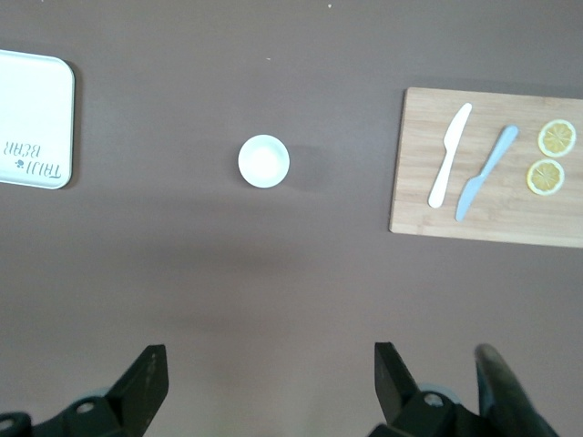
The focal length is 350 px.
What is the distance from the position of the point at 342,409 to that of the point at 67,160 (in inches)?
26.71

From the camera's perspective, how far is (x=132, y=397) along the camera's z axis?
0.117m

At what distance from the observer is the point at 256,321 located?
2.128 ft

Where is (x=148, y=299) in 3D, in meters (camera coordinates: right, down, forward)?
(-0.270, 0.148, 0.651)

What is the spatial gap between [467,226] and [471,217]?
1.6cm

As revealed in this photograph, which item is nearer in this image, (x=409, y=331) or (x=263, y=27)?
(x=263, y=27)

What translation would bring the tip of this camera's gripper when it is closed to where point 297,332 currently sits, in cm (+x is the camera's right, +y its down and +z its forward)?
(1.8, 14.8, 48.5)

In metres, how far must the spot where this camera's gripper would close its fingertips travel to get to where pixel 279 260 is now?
0.466

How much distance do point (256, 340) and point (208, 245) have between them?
200mm

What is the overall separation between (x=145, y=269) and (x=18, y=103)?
0.356 meters

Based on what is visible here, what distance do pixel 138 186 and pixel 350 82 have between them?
0.406 metres

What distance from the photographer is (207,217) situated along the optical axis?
62.3cm

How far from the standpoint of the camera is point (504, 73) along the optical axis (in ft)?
1.858

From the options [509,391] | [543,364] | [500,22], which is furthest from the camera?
[543,364]

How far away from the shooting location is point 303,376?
662 millimetres

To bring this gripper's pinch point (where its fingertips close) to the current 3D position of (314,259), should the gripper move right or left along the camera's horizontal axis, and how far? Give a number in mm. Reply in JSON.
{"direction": "right", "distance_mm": 48}

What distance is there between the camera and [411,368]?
2.135ft

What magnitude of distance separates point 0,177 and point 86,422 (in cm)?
71.2

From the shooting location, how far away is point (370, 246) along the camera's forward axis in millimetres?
619

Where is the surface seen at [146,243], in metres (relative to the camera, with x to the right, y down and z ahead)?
(-0.266, 0.042, 0.634)

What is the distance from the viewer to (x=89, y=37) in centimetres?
58.3

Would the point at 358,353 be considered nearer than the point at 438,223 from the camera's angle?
No

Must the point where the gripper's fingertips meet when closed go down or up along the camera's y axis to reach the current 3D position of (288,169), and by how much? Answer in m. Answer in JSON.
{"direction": "up", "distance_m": 0.146}

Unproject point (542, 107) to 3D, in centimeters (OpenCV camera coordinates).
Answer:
(39.8, -18.0, 55.8)

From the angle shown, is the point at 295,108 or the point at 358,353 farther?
the point at 358,353

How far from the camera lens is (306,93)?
0.584 metres

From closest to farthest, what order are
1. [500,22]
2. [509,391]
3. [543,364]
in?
[509,391]
[500,22]
[543,364]
